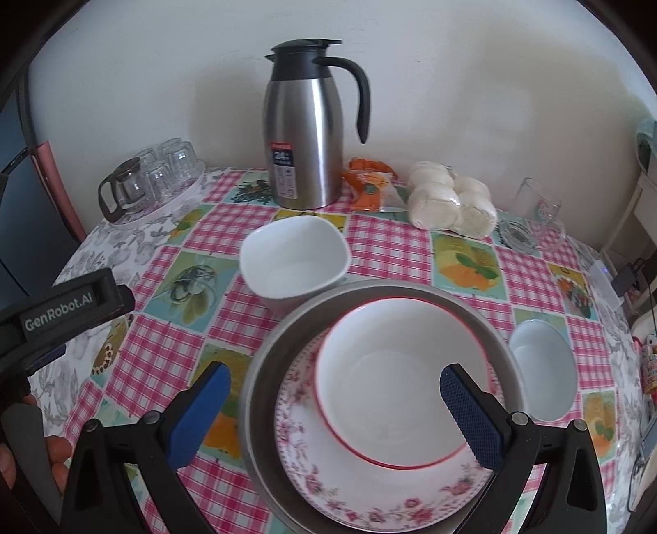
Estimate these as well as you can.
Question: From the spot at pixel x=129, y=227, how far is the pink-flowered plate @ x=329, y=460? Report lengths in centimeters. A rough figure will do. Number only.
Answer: 54

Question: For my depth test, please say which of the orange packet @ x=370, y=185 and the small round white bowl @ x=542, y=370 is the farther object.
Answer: orange packet

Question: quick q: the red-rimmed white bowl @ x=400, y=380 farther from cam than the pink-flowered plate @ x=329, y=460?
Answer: Yes.

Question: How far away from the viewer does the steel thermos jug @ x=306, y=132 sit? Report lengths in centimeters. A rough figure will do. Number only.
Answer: 30

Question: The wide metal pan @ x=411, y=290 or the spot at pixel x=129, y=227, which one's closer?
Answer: wide metal pan @ x=411, y=290

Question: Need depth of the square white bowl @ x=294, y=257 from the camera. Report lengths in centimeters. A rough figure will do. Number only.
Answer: 32

